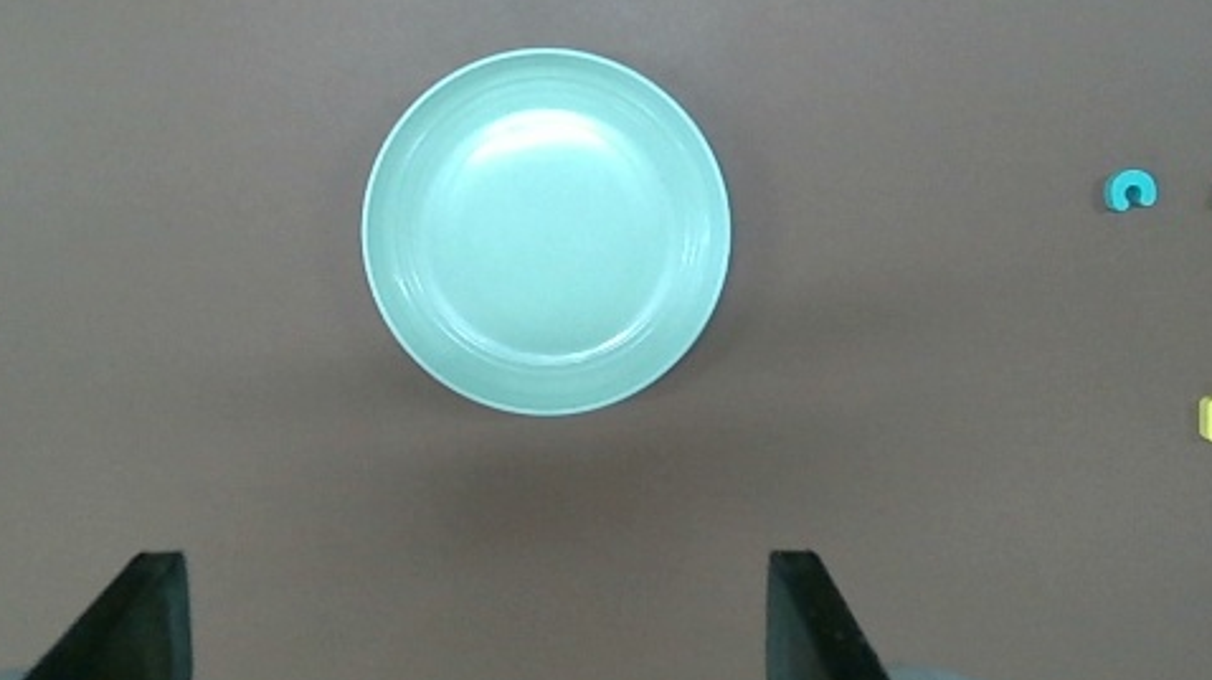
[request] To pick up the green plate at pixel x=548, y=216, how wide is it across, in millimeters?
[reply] 197 mm
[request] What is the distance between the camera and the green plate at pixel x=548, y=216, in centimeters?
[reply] 54.4 cm
